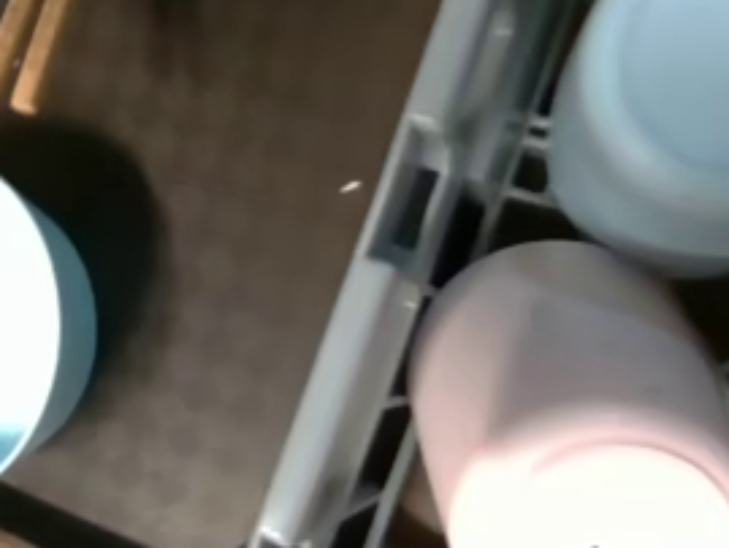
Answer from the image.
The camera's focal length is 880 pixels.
camera to the surface at column 684, row 248 longer than camera to the surface at column 537, row 118?
no
How far do you reckon the pink cup near column 584, row 419 is from the surface at column 88, row 267? (in centimeters) No need to be exact. Leave out the unit.
20
How far off is the pink cup near column 584, row 419 from whoever took this picture? (in centimeters) No need to be exact. Leave out the unit.
17
Compared with the surface at column 410, row 438, is the surface at column 88, row 267 closer to the camera?
no
